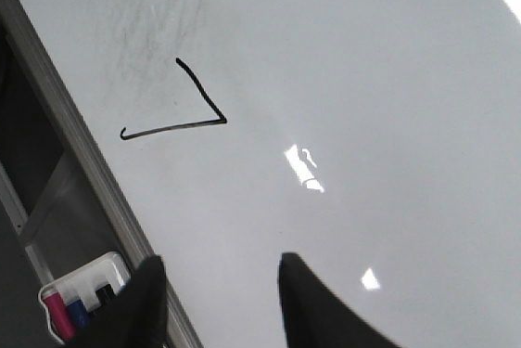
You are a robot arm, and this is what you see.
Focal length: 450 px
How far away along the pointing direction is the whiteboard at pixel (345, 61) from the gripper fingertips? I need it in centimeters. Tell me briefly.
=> Around 19.8 cm forward.
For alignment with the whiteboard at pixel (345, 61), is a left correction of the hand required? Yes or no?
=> No
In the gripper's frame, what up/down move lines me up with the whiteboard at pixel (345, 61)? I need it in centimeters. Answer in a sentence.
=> Shift 2.9 cm up.
